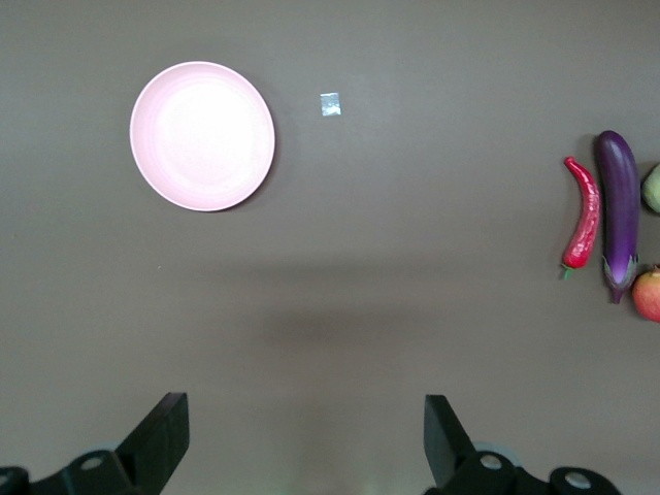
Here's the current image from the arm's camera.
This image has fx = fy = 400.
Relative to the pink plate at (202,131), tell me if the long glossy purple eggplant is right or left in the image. right
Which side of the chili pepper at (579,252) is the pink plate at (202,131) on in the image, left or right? left
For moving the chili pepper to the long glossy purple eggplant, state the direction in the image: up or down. up
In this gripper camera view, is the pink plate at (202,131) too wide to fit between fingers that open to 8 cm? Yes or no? yes
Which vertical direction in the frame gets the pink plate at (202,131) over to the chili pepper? down
